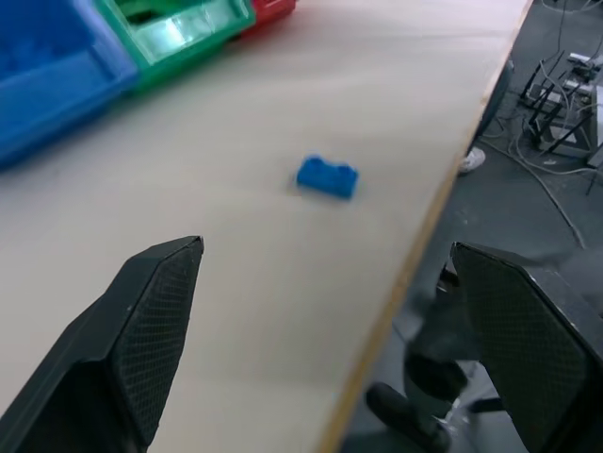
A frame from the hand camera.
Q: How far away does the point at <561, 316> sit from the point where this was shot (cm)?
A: 6.3 cm
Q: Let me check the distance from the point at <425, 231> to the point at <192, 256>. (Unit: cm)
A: 13.2 cm
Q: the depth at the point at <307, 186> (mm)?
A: 209 mm
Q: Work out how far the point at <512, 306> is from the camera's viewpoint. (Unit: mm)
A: 75 mm
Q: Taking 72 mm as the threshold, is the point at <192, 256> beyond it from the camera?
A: yes
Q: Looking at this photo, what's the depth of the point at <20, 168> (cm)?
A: 20.6 cm
